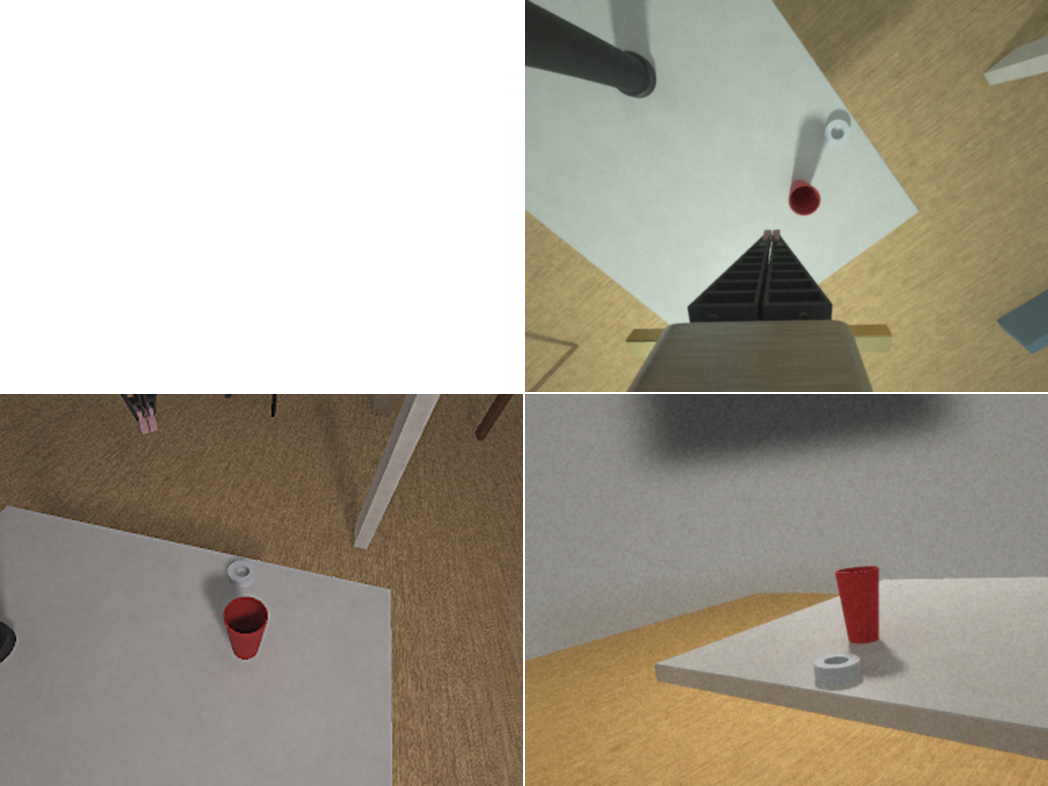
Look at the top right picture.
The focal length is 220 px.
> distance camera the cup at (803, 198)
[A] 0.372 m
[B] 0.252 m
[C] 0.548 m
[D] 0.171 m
[C] 0.548 m
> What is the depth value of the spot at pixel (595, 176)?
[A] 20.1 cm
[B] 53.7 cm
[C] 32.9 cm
[B] 53.7 cm
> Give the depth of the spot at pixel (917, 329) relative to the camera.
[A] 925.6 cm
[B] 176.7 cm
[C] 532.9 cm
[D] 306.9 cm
[B] 176.7 cm
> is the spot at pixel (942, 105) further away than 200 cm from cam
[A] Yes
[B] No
[B] No
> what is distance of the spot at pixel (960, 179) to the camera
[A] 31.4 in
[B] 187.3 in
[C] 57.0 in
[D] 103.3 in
[C] 57.0 in
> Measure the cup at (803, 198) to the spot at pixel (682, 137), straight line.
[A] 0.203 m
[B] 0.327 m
[B] 0.327 m
